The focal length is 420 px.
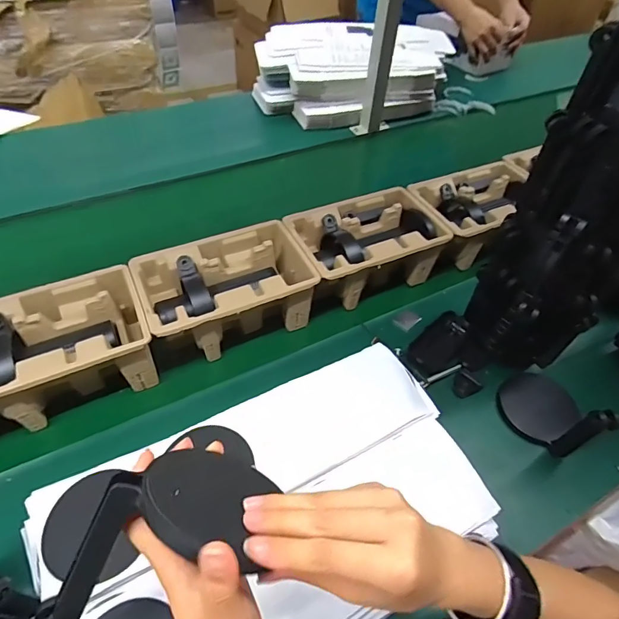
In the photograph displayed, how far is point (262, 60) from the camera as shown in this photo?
1068 mm

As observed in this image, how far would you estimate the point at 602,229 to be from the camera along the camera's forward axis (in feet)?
1.296

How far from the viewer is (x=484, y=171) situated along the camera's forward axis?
0.751m

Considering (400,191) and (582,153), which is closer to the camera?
(582,153)

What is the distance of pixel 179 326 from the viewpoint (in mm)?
506

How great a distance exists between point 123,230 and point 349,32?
802 mm

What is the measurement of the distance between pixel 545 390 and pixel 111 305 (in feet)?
1.929

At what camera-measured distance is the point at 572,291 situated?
0.448 m

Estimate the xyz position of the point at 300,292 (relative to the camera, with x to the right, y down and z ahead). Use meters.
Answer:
(-0.012, -0.023, 0.564)

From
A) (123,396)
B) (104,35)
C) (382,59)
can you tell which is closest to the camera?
(123,396)

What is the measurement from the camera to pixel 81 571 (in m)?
0.250

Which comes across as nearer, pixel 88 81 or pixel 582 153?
pixel 582 153

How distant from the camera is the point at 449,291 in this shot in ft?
2.222

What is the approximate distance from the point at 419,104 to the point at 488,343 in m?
0.781

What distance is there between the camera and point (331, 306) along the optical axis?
67.9 cm

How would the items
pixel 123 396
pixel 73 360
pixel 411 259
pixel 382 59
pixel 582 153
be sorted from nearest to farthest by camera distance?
1. pixel 582 153
2. pixel 73 360
3. pixel 123 396
4. pixel 411 259
5. pixel 382 59

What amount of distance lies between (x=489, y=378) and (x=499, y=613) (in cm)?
33.5

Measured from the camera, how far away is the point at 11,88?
5.396 ft

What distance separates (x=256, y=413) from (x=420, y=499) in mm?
192

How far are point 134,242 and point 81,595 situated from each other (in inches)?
38.48

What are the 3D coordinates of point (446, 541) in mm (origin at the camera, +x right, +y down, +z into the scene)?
(91, 155, 281)

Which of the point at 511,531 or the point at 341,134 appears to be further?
the point at 341,134

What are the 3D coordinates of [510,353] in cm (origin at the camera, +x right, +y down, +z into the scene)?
(27.5, 6.0, 57.6)
